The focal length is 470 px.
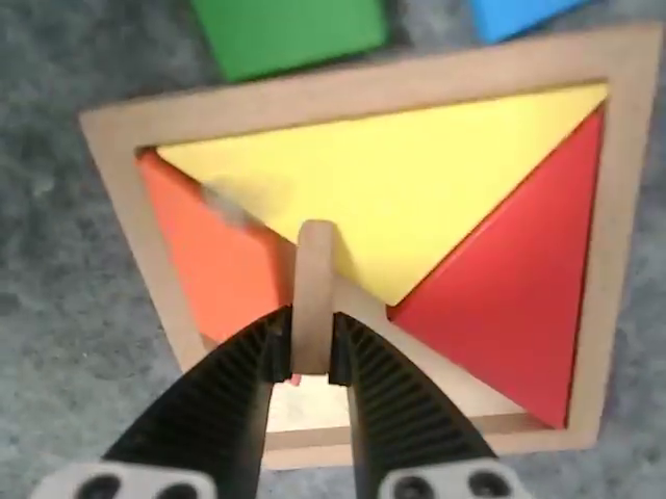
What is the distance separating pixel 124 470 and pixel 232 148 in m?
0.069

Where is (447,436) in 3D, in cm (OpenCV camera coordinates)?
(1.9, 3.4, 8.6)

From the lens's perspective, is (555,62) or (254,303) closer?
(555,62)

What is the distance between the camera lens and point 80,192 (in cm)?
12.5

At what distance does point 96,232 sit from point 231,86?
0.059 metres

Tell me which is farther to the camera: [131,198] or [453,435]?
[131,198]

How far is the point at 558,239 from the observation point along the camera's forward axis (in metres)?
0.117

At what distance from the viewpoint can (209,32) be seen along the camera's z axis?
9.8 centimetres

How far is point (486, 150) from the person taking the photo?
0.354 ft

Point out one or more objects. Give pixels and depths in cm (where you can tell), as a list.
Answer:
- yellow triangle (416, 177): 11.1 cm
- red triangle (520, 281): 12.2 cm
- light blue triangle (516, 14)
- green square (291, 31): 9.7 cm
- square wooden tray (343, 88): 10.4 cm

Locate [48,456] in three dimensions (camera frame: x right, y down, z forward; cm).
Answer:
(-10.9, 7.7, 17.3)

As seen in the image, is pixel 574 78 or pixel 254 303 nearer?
pixel 574 78

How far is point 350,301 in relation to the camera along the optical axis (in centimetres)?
13.5

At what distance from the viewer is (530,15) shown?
0.315ft

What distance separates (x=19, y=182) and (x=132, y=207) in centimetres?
3.5

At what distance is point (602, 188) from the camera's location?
0.367 ft

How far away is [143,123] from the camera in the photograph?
107 mm

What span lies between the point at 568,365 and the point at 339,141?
91mm
